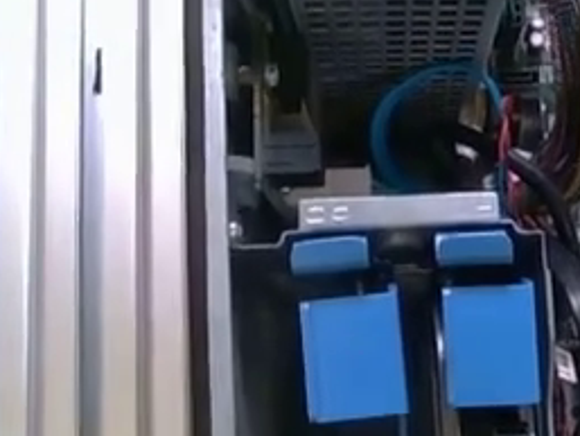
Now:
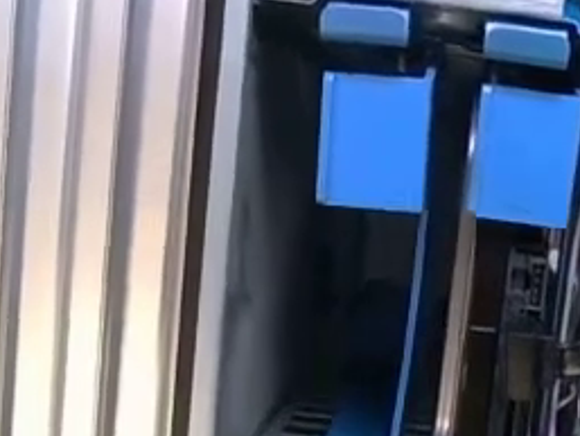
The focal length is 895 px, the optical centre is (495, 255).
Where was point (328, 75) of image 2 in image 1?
[303, 305]
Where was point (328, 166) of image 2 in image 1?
[315, 386]
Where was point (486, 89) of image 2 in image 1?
[445, 292]
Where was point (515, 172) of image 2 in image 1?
[484, 361]
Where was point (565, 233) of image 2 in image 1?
[538, 410]
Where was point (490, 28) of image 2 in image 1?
[439, 239]
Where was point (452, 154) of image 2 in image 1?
[423, 357]
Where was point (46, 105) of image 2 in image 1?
[5, 398]
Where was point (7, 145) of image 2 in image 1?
out of view
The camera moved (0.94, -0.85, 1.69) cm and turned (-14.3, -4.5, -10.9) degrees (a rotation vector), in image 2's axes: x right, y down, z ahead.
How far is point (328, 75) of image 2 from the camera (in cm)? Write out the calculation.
Match in image 1: (303, 305)
Lens distortion: small
Corrected for the turn = (303, 305) rotated by (14.3, 4.5, 10.9) degrees = (387, 50)
Shift in x = 387 - 328 = 59 px
Pixels from centre = 387 - 495 = -108 px
Depth = (focal length · move right - pixels from centre · move ahead) / shift = (895 · 0.94 - (-108) · 1.69) / 59 = (841.3 - (-182.52)) / 59 = 1023.82 / 59 = 17.4 cm
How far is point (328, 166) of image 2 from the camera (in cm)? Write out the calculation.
Match in image 1: (315, 386)
Lens distortion: small
Corrected for the turn = (315, 386) rotated by (14.3, 4.5, 10.9) degrees = (387, 133)
Shift in x = 387 - 328 = 59 px
Pixels from centre = 387 - 495 = -108 px
Depth = (focal length · move right - pixels from centre · move ahead) / shift = (895 · 0.94 - (-108) · 1.69) / 59 = (841.3 - (-182.52)) / 59 = 1023.82 / 59 = 17.4 cm
